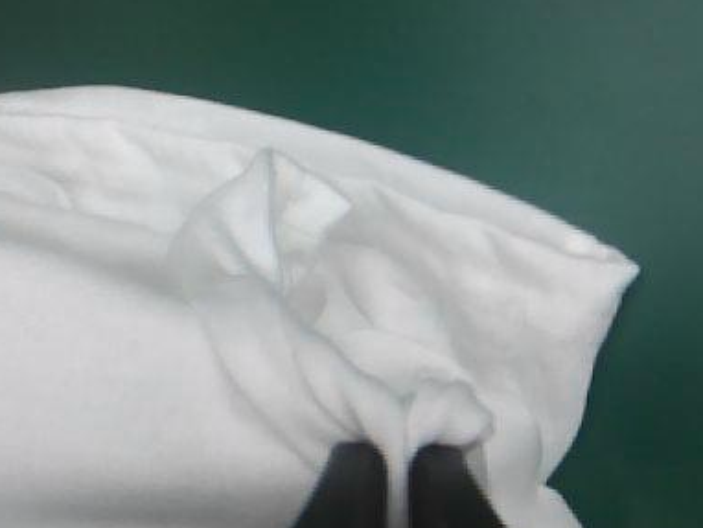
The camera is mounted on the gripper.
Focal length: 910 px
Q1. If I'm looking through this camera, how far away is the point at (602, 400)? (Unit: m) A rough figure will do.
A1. 0.21 meters

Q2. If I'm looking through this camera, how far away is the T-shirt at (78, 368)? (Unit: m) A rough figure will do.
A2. 0.16 meters

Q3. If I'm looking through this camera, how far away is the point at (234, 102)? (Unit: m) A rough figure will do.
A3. 0.25 meters

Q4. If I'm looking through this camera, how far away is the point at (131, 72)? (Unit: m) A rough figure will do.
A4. 0.26 meters

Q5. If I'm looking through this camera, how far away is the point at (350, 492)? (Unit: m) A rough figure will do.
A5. 0.10 meters

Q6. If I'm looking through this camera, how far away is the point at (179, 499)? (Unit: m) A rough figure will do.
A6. 0.15 meters

